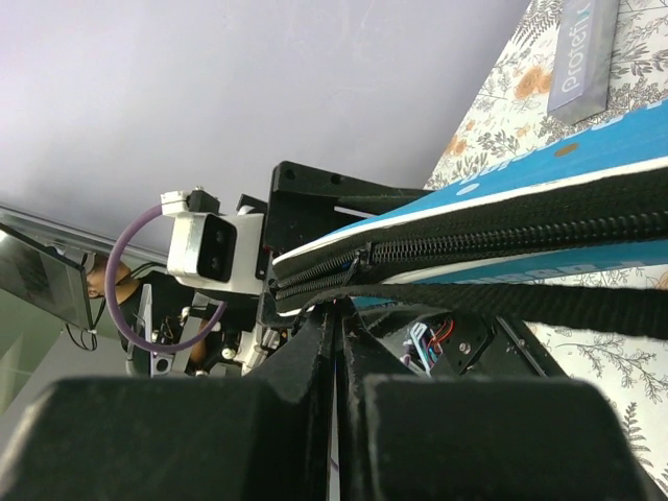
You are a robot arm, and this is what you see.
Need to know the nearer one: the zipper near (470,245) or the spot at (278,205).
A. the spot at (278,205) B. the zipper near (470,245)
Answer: B
